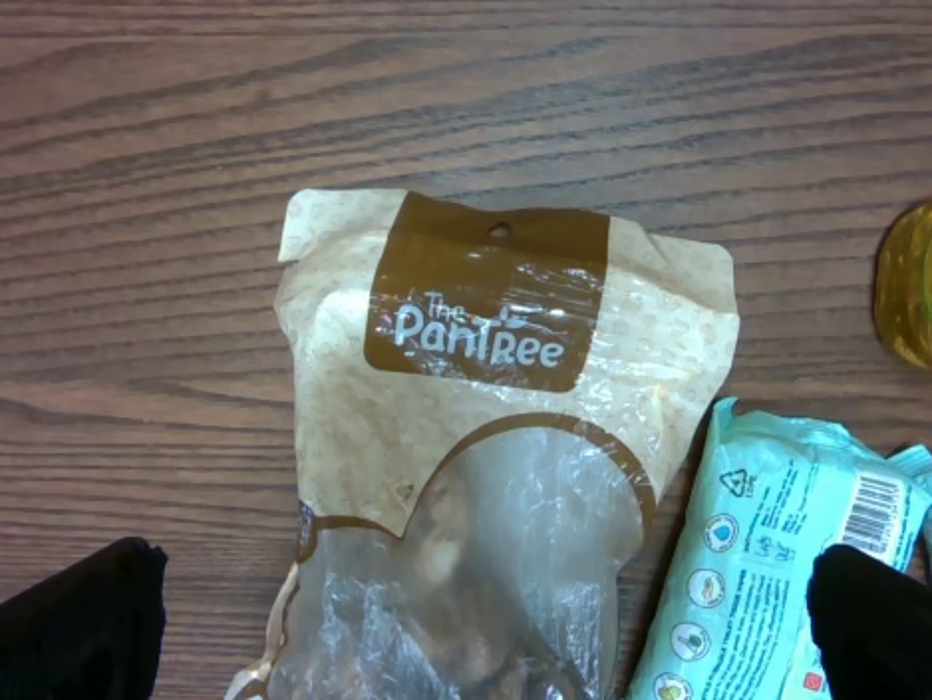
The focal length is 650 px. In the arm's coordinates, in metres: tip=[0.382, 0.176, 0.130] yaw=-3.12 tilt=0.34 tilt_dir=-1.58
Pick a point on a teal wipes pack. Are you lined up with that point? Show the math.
Teal wipes pack: at (797, 492)
Going straight down, the gripper lands at: (500, 417)
Gap right in the picture ≈ 0.098 m
Gap up in the picture ≈ -0.025 m
Picture right, in the arm's axes = (cos(yaw), sin(yaw)) = (cos(-3.12), sin(-3.12)) = (-1.000, -0.022)
Picture up, in the arm's axes = (-sin(yaw), cos(yaw)) = (0.022, -1.000)
Move = gap right × picture right + gap up × picture up = 0.098 × (-1.000, -0.022) + (-0.025) × (0.022, -1.000) = (-0.099, 0.023) m
Target = tip + move = (0.382, 0.176) + (-0.099, 0.023) = (0.283, 0.199) m
Length of the move = √((-0.099)² + 0.023²) = 0.102 m
Lined up (within 0.02 m)? 0.102 ≥ 0.02, so no
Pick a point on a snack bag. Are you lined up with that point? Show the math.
Snack bag: at (511, 339)
Going straight down, the gripper lands at: (500, 417)
Gap right in the picture ≈ 0.003 m
Gap up in the picture ≈ 0.026 m
Picture right, in the arm's axes = (cos(yaw), sin(yaw)) = (cos(-3.12), sin(-3.12)) = (-1.000, -0.022)
Picture up, in the arm's axes = (-sin(yaw), cos(yaw)) = (0.022, -1.000)
Move = gap right × picture right + gap up × picture up = 0.003 × (-1.000, -0.022) + 0.026 × (0.022, -1.000) = (-0.002, -0.026) m
Target = tip + move = (0.382, 0.176) + (-0.002, -0.026) = (0.380, 0.150) m
Length of the move = √((-0.002)² + (-0.026)²) = 0.026 m
Lined up (within 0.02 m)? 0.026 ≥ 0.02, so no
